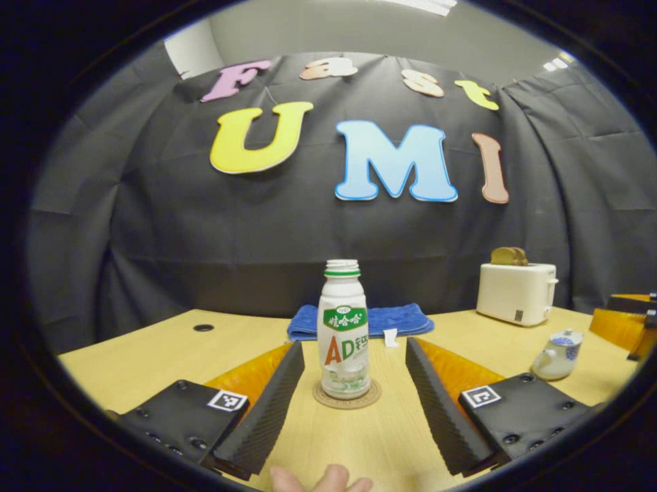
How far does the coaster located at (346, 396) sit from the desk located at (239, 345)?
(A) 11.4 inches
(B) 18.4 inches
(A) 11.4 inches

Guess how far the desk located at (239, 345) is from the lens.
(A) 8.9 inches
(B) 15.9 inches
(B) 15.9 inches

Looking at this photo, is the point at (237, 271) farther from the camera than the coaster located at (346, 396)?
(A) Yes
(B) No
(A) Yes

